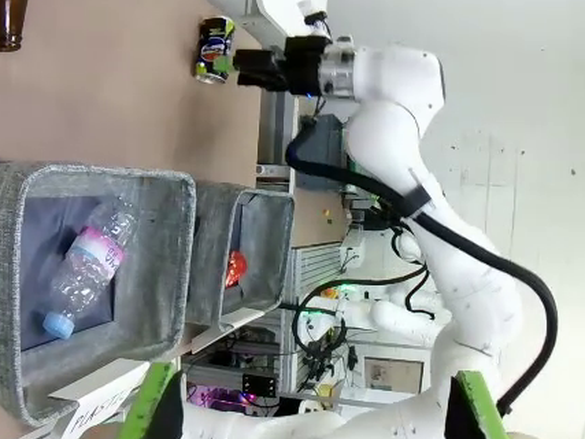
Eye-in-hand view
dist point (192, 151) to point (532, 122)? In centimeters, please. 304 cm
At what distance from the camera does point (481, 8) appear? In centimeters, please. 261 cm
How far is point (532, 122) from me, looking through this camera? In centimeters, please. 315 cm
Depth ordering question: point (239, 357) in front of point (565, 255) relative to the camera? yes
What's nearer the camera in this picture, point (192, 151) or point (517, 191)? point (192, 151)
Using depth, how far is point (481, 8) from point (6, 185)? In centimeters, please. 289 cm
